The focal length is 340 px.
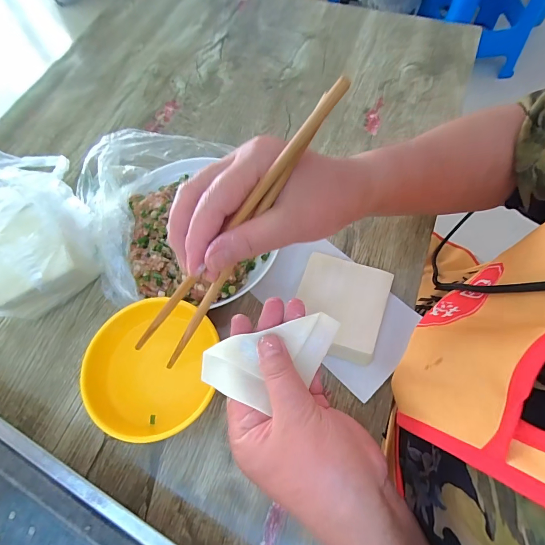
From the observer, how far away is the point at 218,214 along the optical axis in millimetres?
204

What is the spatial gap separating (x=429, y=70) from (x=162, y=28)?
40.8cm

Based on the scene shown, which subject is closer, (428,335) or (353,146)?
(428,335)

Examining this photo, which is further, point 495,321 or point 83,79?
point 83,79

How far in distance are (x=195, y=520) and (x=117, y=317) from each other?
17.5 centimetres

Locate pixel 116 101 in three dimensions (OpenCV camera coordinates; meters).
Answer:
(-0.217, -0.238, 0.478)

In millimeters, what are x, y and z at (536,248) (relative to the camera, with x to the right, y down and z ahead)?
(180, -17, 233)

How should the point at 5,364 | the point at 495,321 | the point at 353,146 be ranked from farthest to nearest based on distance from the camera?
the point at 353,146 > the point at 5,364 > the point at 495,321

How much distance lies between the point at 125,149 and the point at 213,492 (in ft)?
1.098

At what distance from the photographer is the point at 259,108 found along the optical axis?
17.74 inches

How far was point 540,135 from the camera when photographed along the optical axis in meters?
0.283

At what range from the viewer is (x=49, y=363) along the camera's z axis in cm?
33.1

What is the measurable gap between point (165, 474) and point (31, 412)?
0.139 meters

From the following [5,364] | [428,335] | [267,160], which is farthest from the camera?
[5,364]

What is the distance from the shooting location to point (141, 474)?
293 millimetres

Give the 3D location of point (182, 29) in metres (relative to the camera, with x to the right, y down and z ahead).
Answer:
(-0.140, -0.379, 0.534)

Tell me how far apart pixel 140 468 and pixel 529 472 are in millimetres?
280

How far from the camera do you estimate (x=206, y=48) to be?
51.7 cm

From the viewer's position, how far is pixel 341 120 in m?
0.448

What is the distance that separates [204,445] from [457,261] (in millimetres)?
428

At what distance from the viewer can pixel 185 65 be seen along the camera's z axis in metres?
0.505

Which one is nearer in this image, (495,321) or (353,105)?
(495,321)

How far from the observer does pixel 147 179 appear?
0.379m
